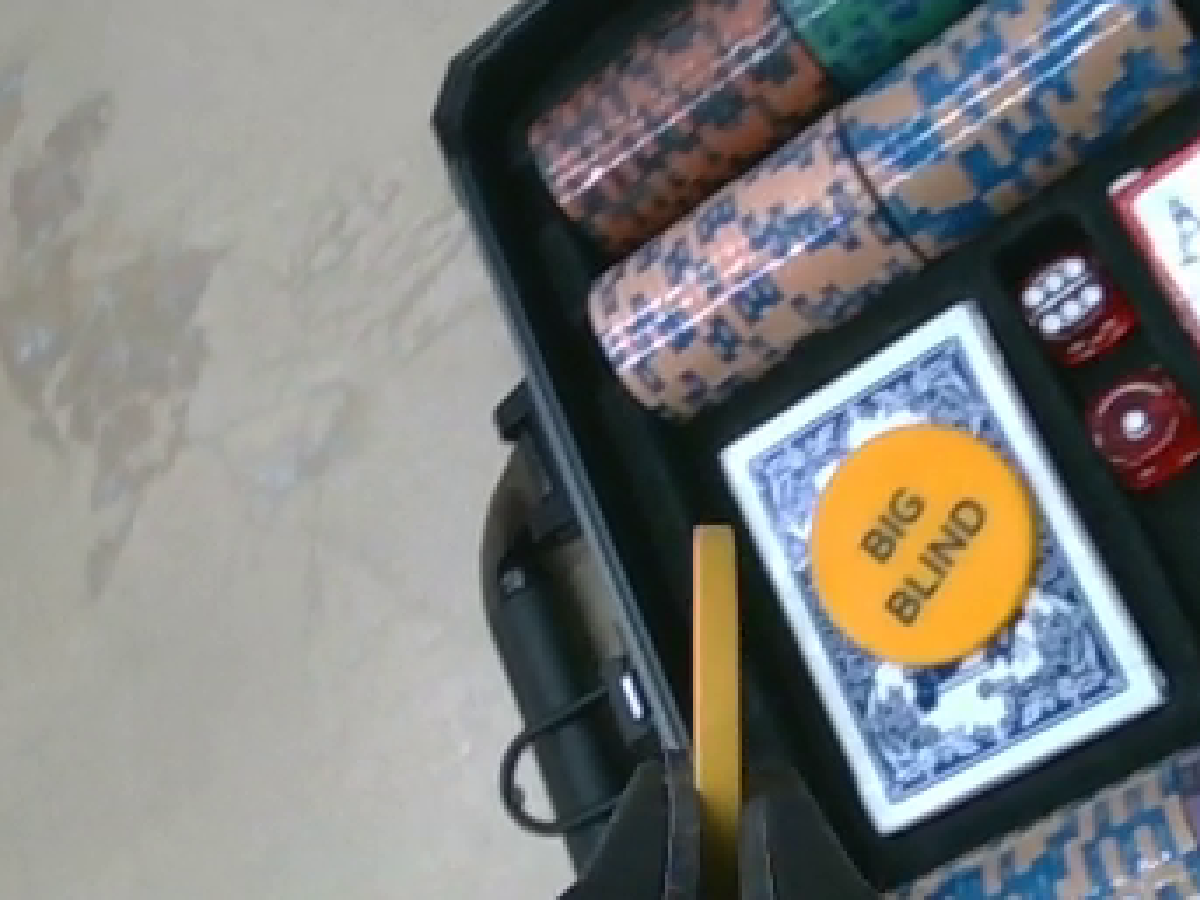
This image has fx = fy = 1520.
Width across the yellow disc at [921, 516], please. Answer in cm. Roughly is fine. 5
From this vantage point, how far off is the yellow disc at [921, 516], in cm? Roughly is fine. 31
